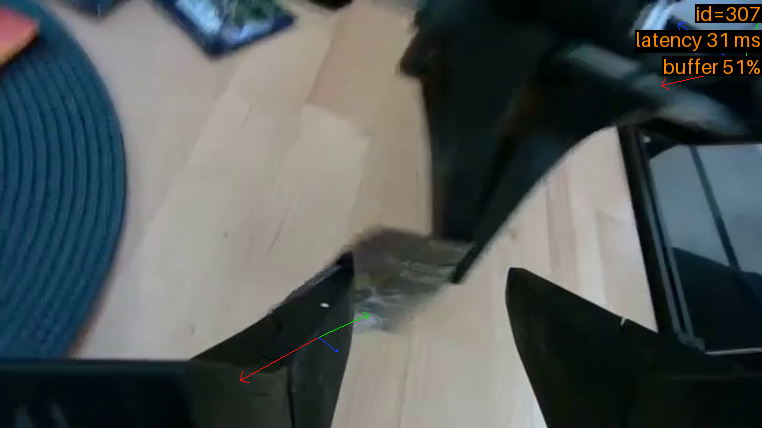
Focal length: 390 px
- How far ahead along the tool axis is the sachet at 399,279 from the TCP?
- 12 mm
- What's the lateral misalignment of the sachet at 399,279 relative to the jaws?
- 5 mm left
